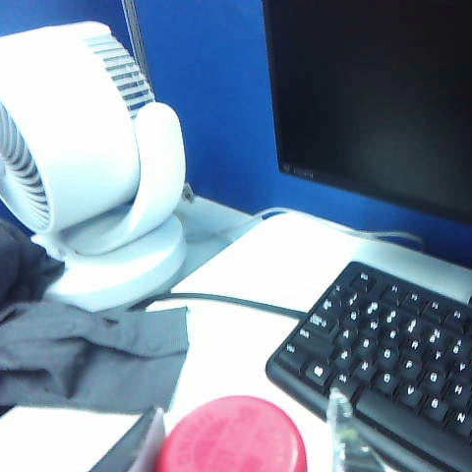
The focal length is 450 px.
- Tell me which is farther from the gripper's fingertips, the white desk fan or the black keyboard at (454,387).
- The white desk fan
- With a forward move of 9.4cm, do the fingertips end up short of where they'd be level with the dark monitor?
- Yes
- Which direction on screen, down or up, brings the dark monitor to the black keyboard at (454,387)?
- Down
